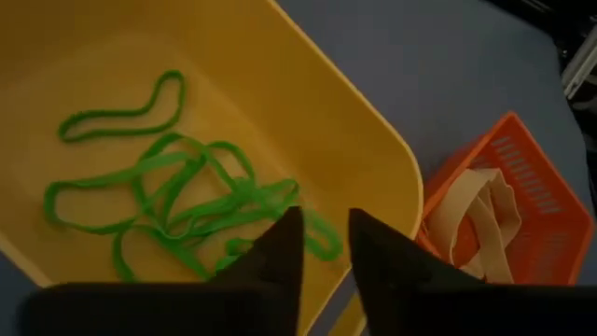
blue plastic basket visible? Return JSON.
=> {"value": false}
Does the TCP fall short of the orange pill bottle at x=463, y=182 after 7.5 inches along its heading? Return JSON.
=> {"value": null}
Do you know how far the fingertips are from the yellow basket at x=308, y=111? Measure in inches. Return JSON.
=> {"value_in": 3.1}
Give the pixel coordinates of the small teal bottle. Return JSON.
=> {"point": null}
